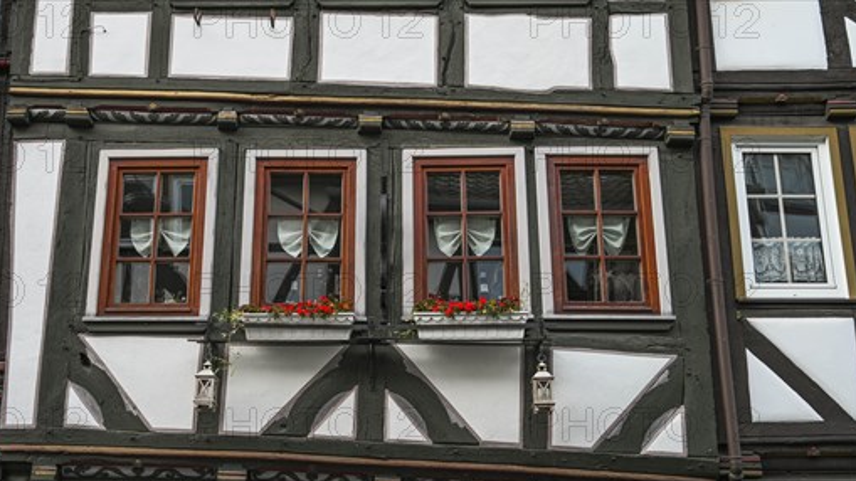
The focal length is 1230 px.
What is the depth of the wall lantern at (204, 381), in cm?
939.1
